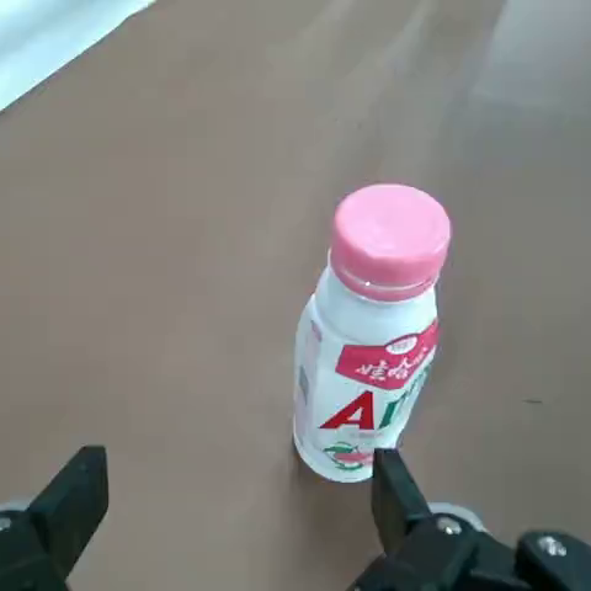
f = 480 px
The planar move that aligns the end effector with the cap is 1.9 inches to the right and 2.8 inches up.
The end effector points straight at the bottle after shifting 1.9 inches to the right and 0.4 inches up.
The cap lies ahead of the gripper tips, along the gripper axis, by 0.5 inches.
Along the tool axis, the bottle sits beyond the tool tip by 1.9 inches.
